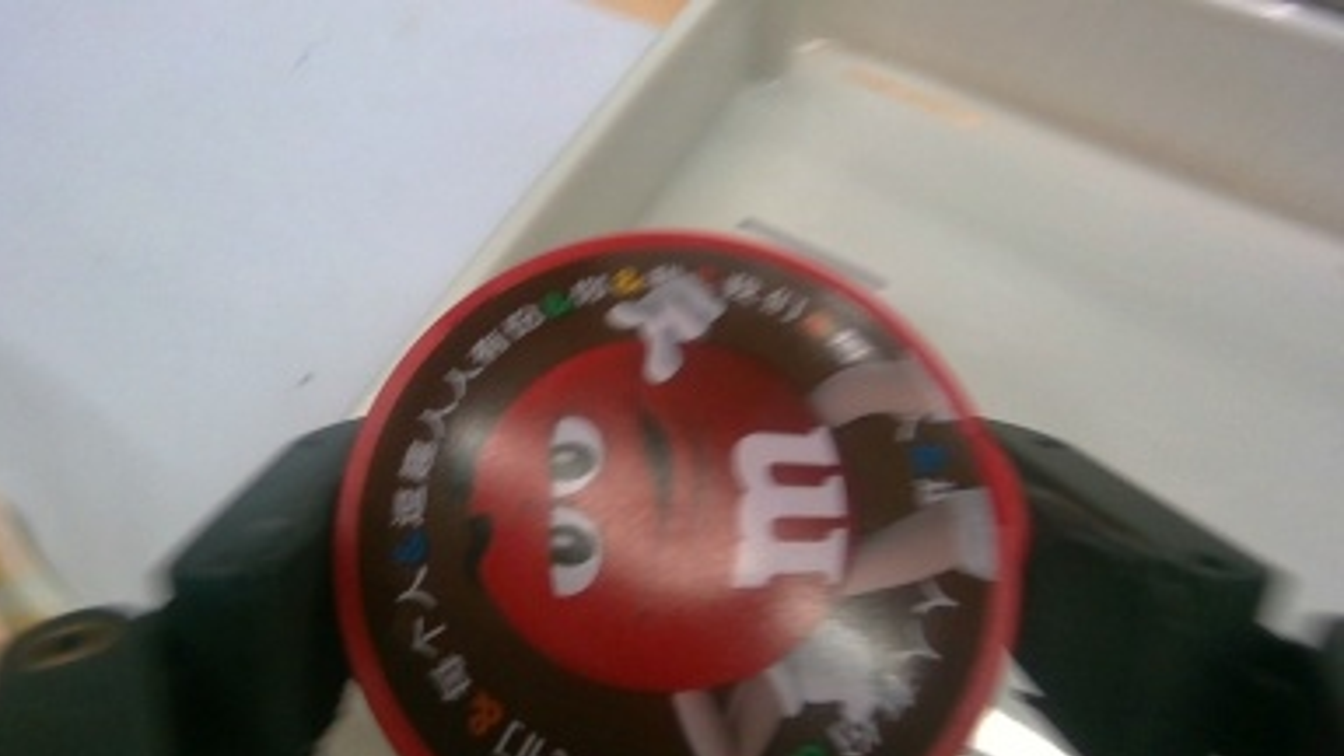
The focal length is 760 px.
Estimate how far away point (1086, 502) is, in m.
0.075
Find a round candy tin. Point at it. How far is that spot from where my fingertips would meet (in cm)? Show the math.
Where the fingertips would meet: at (660, 463), depth ≈ 11.2 cm
Round candy tin: at (680, 509), depth ≈ 7.5 cm
Ahead = object depth - fingertip depth = 7.5 - 11.2 = -3.7 cm
Right of the fingertips ≈ -0.1 cm
Down from the fingertips ≈ 0.2 cm
Straight-line distance = √(ahead² + right² + down²) = √((-3.7)² + (-0.1)² + 0.2²) = 3.7 cm
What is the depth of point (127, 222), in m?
0.190
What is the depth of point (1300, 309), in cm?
15.9
